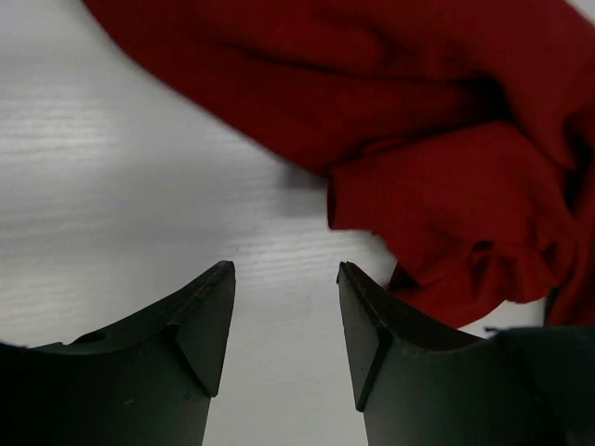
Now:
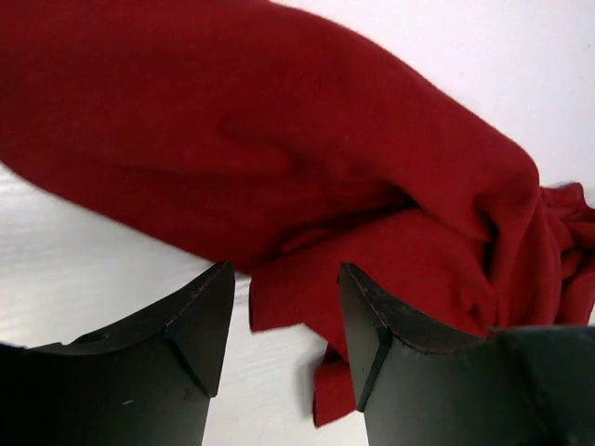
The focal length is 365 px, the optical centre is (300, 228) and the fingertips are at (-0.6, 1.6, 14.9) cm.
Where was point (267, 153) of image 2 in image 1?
[359, 37]
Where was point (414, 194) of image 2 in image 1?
[506, 97]
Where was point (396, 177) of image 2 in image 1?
[492, 73]
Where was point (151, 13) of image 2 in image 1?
out of view
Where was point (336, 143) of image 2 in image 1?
[434, 27]
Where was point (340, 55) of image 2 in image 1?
out of view
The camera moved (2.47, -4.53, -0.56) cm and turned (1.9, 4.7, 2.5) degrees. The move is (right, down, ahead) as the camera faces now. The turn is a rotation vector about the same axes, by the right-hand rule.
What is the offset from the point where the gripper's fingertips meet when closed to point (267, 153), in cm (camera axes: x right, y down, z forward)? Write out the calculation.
In image 1: (359, 37)
Lens distortion: small
Without the rotation = (359, 37) rotated by (-1.9, -4.7, -2.5) degrees = (320, 52)
Shift in y = 52 − 153 = -101 px
Pixels from centre = 52 − 228 = -176 px
Depth = (focal length × move down − pixels from centre × move ahead) / shift = (365 × (-4.53) − (-176) × (-0.56)) / (-101) = (-1653.45 − 98.56) / (-101) = -1752.01 / (-101) = 17.3 cm
Right of the camera = (x − centre x) × depth / focal length = (267 − 300) × 17.3 / 365 = -1.6 cm
Down from the camera = (y − centre y) × depth / focal length = (153 − 228) × 17.3 / 365 = -3.6 cm
Offset = (right, down, depth) − fingertips = (-1.6, -3.6, 17.3) − (-0.6, 1.6, 14.9) = (-1.0, -5.2, 2.4) cm
Would the fingertips close on that exact spot? no
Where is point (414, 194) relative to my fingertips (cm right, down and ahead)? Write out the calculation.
In image 1: (506, 97)
Lens distortion: small
Without the rotation = (506, 97) rotated by (-1.9, -4.7, -2.5) degrees = (461, 108)
Shift in y = 108 − 194 = -86 px
Pixels from centre = 108 − 228 = -120 px
Depth = (focal length × move down − pixels from centre × move ahead) / shift = (365 × (-4.53) − (-120) × (-0.56)) / (-86) = (-1653.45 − 67.2) / (-86) = -1720.65 / (-86) = 20.0 cm
Right of the camera = (x − centre x) × depth / focal length = (414 − 300) × 20.0 / 365 = 6.2 cm
Down from the camera = (y − centre y) × depth / focal length = (194 − 228) × 20.0 / 365 = -1.9 cm
Offset = (right, down, depth) − fingertips = (6.2, -1.9, 20.0) − (-0.6, 1.6, 14.9) = (6.8, -3.5, 5.1) cm
Would the fingertips close on that exact spot? no
